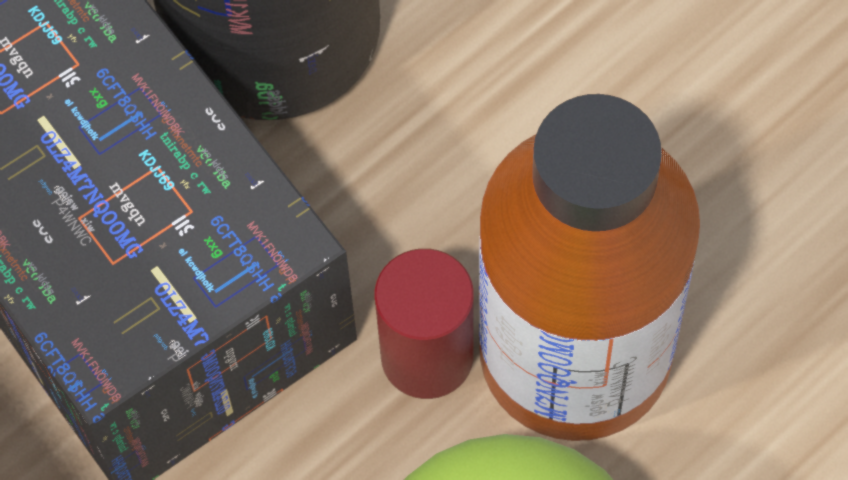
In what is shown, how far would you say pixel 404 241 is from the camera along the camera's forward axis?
0.680 metres

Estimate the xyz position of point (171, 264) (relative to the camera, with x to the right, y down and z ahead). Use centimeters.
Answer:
(-6.6, 0.6, 60.8)

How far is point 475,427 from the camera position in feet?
2.153

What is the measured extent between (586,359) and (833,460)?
9.6 cm

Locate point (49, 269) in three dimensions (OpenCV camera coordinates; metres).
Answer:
(-0.097, 0.008, 0.608)

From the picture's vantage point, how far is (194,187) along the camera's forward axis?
2.023 ft

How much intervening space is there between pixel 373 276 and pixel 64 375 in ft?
0.372

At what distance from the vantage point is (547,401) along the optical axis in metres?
0.629

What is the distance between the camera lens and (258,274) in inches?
23.87

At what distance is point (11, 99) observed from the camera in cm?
62.8

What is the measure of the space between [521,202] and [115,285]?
4.43 inches

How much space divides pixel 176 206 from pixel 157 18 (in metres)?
0.057

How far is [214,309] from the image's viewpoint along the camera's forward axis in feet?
1.977

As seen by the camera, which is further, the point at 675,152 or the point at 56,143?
the point at 675,152

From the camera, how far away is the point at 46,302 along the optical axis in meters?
0.604

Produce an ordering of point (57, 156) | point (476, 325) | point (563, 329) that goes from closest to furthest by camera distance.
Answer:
point (563, 329) → point (57, 156) → point (476, 325)

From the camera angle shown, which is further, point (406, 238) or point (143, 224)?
point (406, 238)
